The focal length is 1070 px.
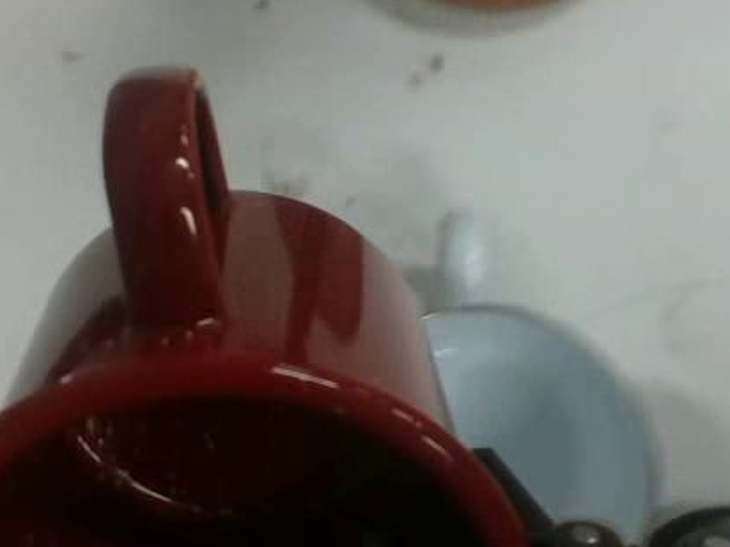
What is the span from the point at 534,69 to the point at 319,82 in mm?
92

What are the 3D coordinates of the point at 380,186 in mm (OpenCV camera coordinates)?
(6, -37, 462)

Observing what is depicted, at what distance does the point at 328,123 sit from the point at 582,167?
0.11 metres

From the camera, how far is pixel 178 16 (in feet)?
1.56

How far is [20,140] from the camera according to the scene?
471 mm

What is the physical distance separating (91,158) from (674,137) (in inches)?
9.78

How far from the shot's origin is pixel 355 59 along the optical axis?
47.2 centimetres

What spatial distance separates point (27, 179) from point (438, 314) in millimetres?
190

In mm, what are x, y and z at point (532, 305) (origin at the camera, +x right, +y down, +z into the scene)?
(70, 13, 451)

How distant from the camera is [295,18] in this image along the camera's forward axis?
0.47 meters

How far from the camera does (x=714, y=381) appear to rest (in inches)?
17.47

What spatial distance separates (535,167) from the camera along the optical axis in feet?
1.50

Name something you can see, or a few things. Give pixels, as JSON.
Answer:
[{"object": "red mug", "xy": [217, 469]}]

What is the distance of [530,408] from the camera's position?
1.439 ft

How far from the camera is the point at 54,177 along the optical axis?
46.8 centimetres
